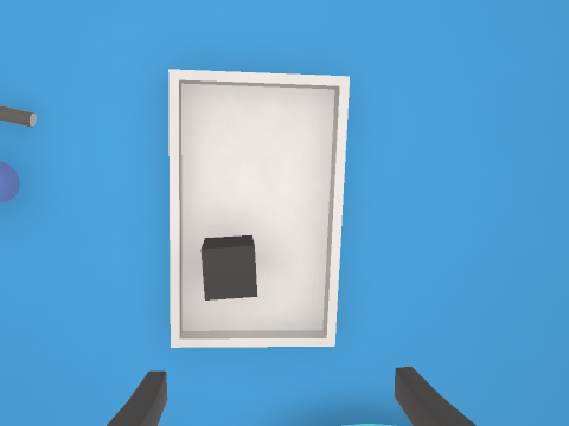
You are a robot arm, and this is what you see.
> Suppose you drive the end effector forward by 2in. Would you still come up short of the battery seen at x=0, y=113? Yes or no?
yes
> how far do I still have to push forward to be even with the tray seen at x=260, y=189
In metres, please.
around 0.153m
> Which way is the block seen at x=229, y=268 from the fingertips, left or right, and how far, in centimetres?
2.8cm left
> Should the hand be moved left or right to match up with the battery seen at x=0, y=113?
left
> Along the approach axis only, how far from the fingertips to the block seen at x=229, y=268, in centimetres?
around 11.6cm
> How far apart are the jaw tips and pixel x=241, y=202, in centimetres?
around 16.4cm
